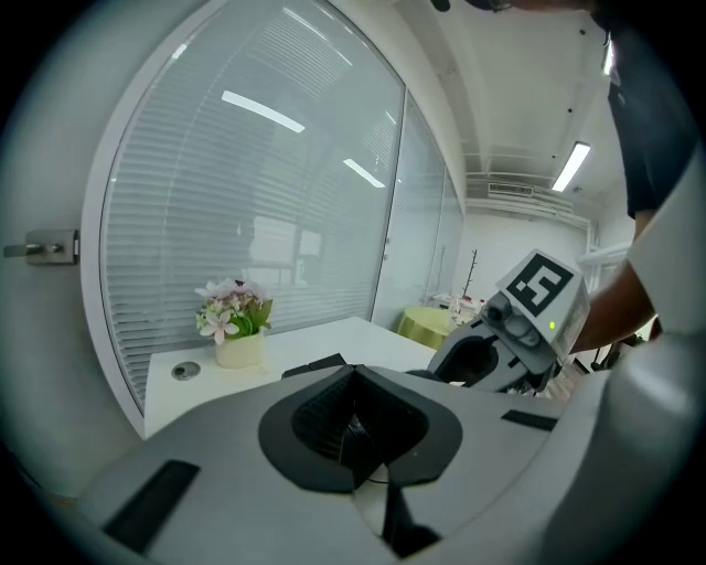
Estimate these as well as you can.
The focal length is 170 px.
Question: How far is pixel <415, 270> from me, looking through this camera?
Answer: 1.310 m

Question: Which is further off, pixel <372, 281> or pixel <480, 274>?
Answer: Pixel <480, 274>

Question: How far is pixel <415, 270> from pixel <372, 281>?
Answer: 0.596 m

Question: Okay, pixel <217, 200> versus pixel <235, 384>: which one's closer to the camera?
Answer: Pixel <235, 384>

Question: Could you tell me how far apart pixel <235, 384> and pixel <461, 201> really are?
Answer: 3.341 m

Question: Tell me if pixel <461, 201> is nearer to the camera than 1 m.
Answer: No

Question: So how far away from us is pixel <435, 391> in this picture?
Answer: 0.063 m

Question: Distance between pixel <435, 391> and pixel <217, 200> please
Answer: 0.525 m

